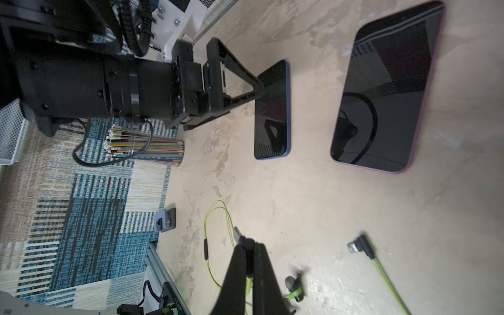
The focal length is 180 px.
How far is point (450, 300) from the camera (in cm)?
13.2
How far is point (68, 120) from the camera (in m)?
0.16
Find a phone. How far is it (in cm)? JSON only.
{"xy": [272, 129], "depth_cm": 28.8}
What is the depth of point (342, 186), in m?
0.20
